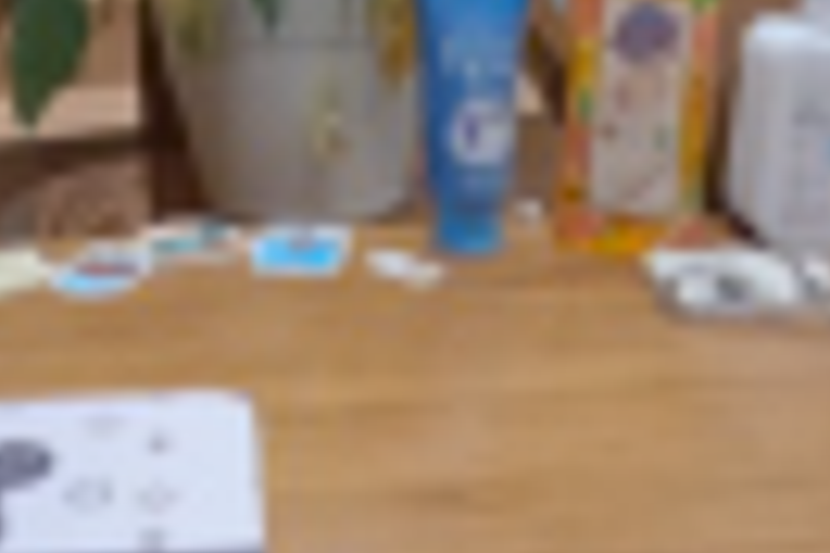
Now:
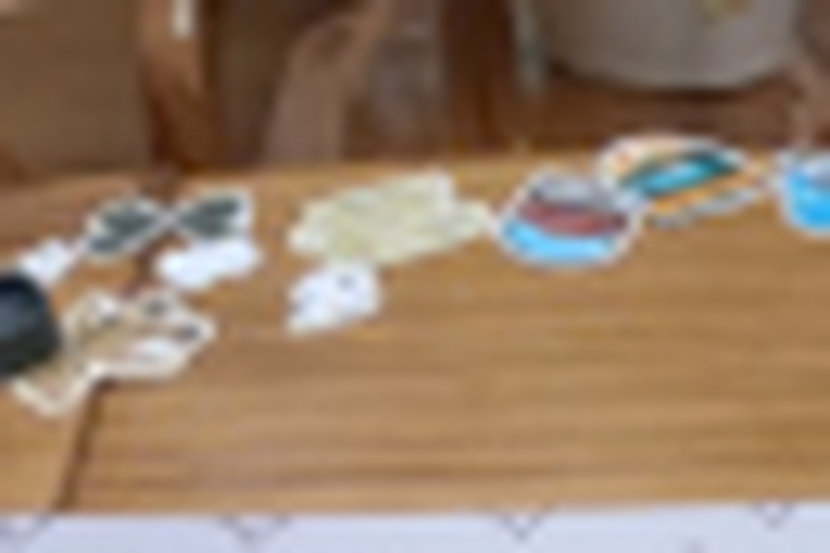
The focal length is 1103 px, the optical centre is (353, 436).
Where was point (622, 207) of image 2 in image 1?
[139, 262]
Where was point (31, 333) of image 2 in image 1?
out of view
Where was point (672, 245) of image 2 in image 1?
[167, 282]
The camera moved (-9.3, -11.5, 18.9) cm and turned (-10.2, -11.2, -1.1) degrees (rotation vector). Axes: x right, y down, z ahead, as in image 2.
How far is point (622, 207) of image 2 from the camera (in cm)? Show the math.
Match in image 1: (139, 262)
Lens distortion: too large to triangulate
Depth ≈ 37.6 cm
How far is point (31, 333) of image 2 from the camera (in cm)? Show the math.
Match in image 1: out of view, so can't triangulate
Depth ≈ 33.1 cm
